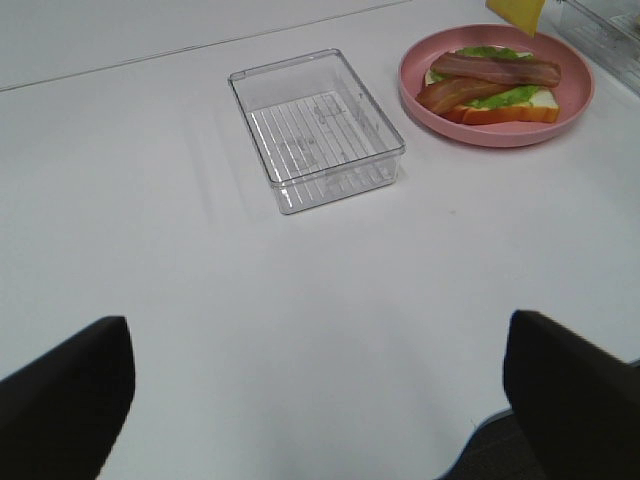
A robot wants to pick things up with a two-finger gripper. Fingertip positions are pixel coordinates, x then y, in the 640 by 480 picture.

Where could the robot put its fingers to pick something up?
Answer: [[347, 121], [371, 89]]

